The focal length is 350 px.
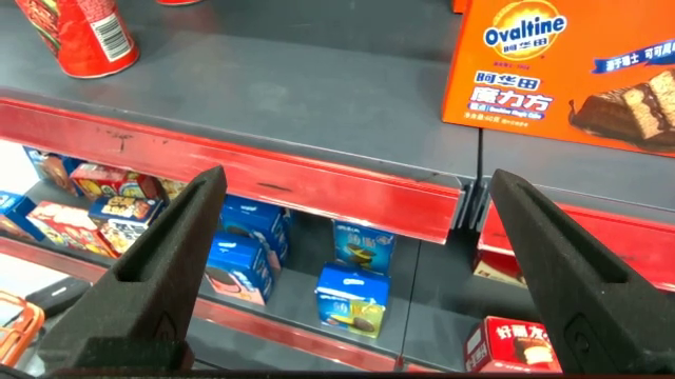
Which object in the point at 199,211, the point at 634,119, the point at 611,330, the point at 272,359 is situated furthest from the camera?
the point at 272,359

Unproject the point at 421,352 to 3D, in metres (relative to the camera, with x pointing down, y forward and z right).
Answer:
(0.259, 0.542, 0.134)

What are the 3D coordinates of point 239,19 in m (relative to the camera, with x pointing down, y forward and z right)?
(-0.194, 0.393, -0.111)

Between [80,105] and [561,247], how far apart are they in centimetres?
35.2

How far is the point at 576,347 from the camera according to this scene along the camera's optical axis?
0.079 m

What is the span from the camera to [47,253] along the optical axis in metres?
0.691

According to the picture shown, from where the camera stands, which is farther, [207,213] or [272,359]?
[272,359]

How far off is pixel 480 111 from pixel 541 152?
0.164 feet

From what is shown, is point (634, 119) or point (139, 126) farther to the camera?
point (139, 126)

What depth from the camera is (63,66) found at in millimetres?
311

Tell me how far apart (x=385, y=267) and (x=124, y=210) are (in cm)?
43.4

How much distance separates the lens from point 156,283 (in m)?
0.074

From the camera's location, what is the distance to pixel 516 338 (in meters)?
0.448

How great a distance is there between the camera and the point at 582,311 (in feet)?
0.252

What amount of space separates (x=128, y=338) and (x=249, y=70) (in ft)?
0.965

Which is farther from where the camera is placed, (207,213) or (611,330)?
(207,213)

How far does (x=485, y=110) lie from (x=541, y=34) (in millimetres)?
57

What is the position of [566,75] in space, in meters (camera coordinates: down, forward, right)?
(-0.070, 0.210, 0.141)

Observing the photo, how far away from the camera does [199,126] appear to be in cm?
26.6

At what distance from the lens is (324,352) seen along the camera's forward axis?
0.576 metres

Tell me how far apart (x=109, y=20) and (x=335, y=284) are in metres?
0.393

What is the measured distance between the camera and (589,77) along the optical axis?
0.207 meters

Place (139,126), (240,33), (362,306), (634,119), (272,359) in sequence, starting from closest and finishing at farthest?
(634,119) → (139,126) → (240,33) → (362,306) → (272,359)
